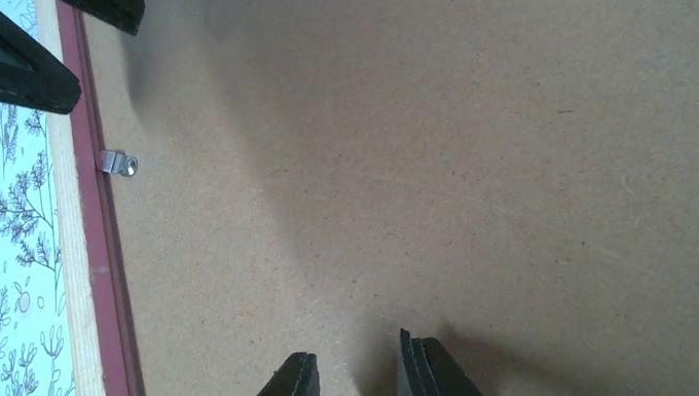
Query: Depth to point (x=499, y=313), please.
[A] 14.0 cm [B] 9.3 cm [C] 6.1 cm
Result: B
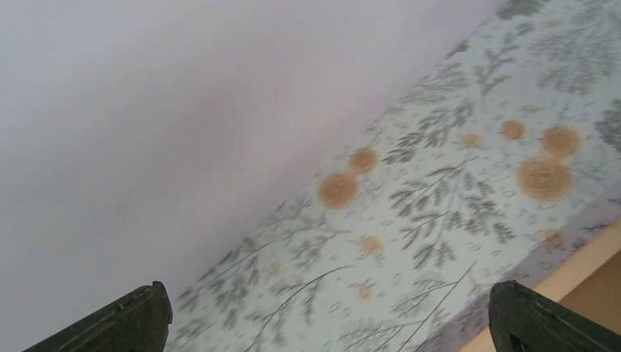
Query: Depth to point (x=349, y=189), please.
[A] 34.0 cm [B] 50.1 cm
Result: A
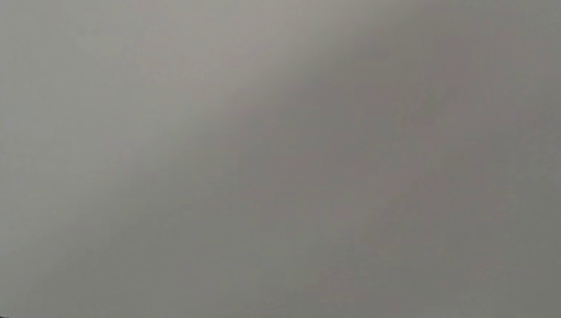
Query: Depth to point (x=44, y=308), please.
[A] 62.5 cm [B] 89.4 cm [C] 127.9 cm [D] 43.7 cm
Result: D
